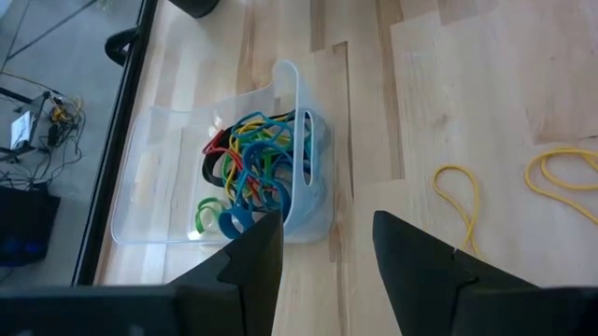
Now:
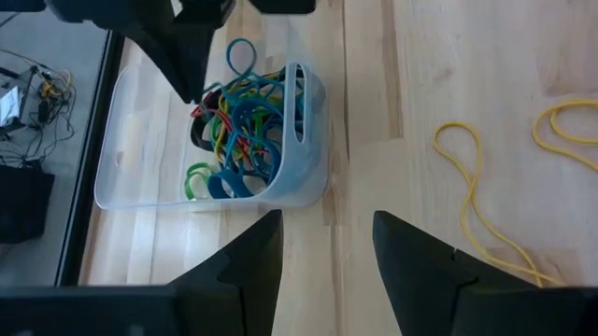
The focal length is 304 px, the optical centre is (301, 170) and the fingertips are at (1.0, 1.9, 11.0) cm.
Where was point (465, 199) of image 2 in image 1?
[464, 240]
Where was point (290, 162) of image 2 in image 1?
[298, 200]
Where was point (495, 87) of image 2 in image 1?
[489, 133]
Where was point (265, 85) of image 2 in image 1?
[274, 126]
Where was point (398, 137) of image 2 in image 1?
[400, 178]
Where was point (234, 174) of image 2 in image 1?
[243, 210]
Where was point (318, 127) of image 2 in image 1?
[324, 167]
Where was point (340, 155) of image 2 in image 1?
[345, 194]
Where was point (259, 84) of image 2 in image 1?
[268, 126]
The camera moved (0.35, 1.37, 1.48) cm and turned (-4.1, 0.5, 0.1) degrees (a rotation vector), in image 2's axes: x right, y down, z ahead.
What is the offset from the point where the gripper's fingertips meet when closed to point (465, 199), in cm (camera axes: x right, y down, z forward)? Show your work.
In image 1: (464, 240)
Lens distortion: small
Without the rotation = (464, 240) rotated by (4.1, -0.5, -0.1) degrees = (459, 217)
Shift in y = 217 − 199 = 18 px
Pixels from centre = 217 − 170 = 47 px
Depth = (focal length × move down − pixels from centre × move ahead) ÷ shift = (304 × 1.37 − 47 × 1.48) ÷ 18 = (416.48 − 69.56) ÷ 18 = 346.92 ÷ 18 = 19.3 cm
Right of the camera = (x − centre x) × depth ÷ focal length = (465 − 301) × 19.3 ÷ 304 = 10.4 cm
Down from the camera = (y − centre y) × depth ÷ focal length = (199 − 170) × 19.3 ÷ 304 = 1.8 cm
Offset = (right, down, depth) − fingertips = (10.4, 1.8, 19.3) − (1.0, 1.9, 11.0) = (9.4, -0.1, 8.3) cm
Is that point where the fingertips would close? no
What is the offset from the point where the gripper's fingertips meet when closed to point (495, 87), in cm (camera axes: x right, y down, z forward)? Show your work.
In image 1: (489, 133)
Lens distortion: small
Without the rotation = (489, 133) rotated by (4.1, -0.5, -0.1) degrees = (487, 111)
Shift in y = 111 − 87 = 24 px
Pixels from centre = 111 − 170 = -59 px
Depth = (focal length × move down − pixels from centre × move ahead) ÷ shift = (304 × 1.37 − (-59) × 1.48) ÷ 24 = (416.48 − (-87.32)) ÷ 24 = 503.8 ÷ 24 = 21.0 cm
Right of the camera ≈ 13.6 cm
Down from the camera ≈ -5.9 cm
Offset = (right, down, depth) − fingertips = (13.6, -5.9, 21.0) − (1.0, 1.9, 11.0) = (12.6, -7.8, 10.0) cm
Is that point where the fingertips would close? no
